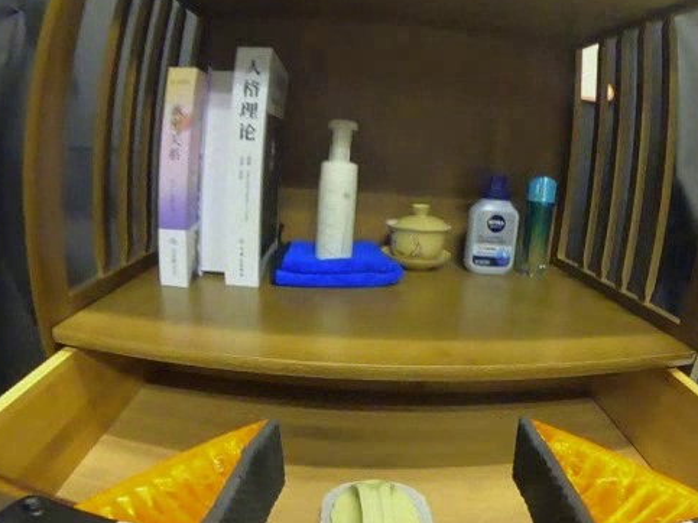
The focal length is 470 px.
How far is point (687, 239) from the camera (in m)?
1.03
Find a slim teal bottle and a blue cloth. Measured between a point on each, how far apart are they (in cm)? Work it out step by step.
Slim teal bottle: pixel (542, 191), depth: about 56.3 cm
Blue cloth: pixel (369, 270), depth: about 49.8 cm
Difference across the image: about 23.2 cm
Depth difference = 56.3 - 49.8 = 6.5 cm
Straight-line distance = sqrt(difference across the image^2 + depth difference^2) = sqrt(23.2^2 + 6.5^2) = 24.1 cm
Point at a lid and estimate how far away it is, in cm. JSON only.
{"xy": [419, 220], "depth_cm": 57.5}
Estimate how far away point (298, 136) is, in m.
0.61
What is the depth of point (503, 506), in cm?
29.4
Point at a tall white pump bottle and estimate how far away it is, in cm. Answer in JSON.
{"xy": [335, 205], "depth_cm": 53.1}
